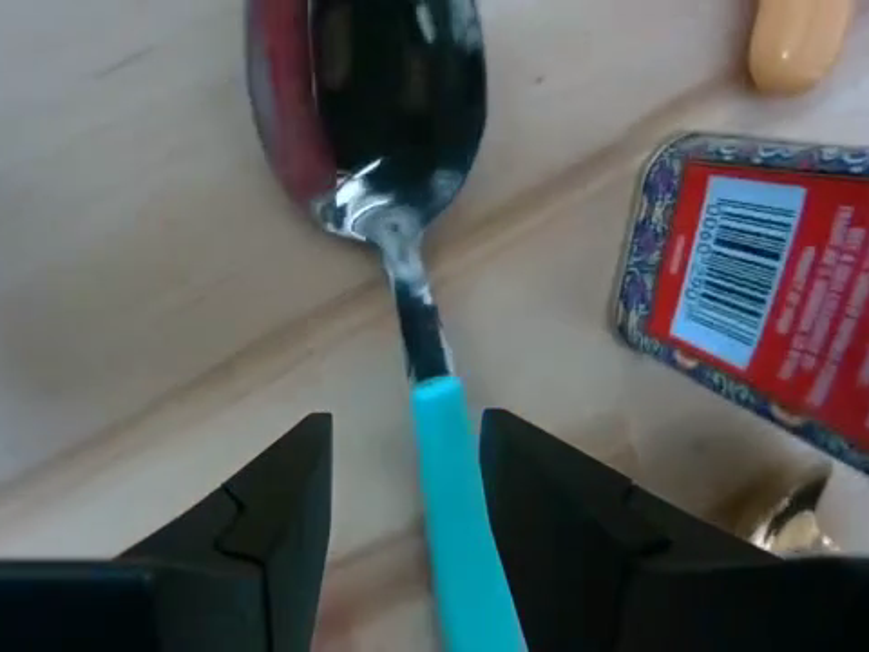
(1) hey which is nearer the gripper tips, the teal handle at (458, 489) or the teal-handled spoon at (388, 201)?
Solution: The teal handle
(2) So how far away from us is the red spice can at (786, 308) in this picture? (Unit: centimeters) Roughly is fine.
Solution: 9 centimeters
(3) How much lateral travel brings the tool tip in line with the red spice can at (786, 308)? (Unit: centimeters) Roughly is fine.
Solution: Right: 5 centimeters
